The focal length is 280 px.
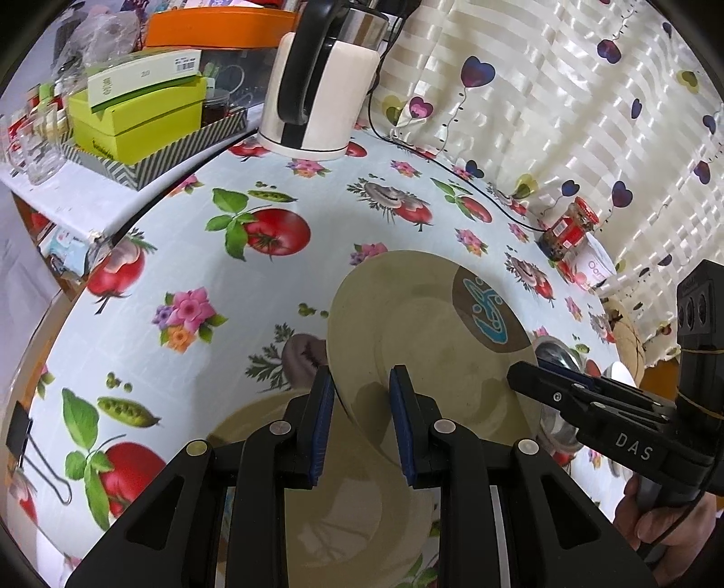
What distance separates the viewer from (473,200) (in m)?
0.456

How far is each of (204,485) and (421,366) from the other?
0.122 metres

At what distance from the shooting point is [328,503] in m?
0.138

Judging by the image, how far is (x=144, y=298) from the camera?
17.4 centimetres

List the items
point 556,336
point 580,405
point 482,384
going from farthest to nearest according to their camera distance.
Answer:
point 556,336 → point 482,384 → point 580,405

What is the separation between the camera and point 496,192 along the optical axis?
0.527 m

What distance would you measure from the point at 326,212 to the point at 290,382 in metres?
0.190

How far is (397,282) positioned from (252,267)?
0.429 feet

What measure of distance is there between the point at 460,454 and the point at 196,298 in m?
0.206

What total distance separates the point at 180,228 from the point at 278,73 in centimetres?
23.4

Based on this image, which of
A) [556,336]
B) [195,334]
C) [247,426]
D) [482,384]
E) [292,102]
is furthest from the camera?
[556,336]

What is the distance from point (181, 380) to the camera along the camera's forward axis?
6.17 inches

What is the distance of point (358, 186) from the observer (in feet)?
1.130

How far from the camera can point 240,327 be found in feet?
0.633

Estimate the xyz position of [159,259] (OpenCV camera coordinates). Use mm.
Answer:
(-175, -39, 196)

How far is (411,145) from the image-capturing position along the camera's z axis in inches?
20.07

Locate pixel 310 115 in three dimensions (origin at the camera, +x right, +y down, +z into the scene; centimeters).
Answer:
(-6.2, -23.9, 29.1)

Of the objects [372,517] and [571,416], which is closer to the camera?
[571,416]

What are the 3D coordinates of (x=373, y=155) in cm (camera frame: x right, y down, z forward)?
(2.2, -25.1, 42.3)

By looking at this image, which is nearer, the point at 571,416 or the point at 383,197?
the point at 571,416

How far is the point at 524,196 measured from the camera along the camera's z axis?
1.676 feet

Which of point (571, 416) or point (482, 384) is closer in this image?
point (571, 416)

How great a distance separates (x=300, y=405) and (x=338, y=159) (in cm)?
37.7
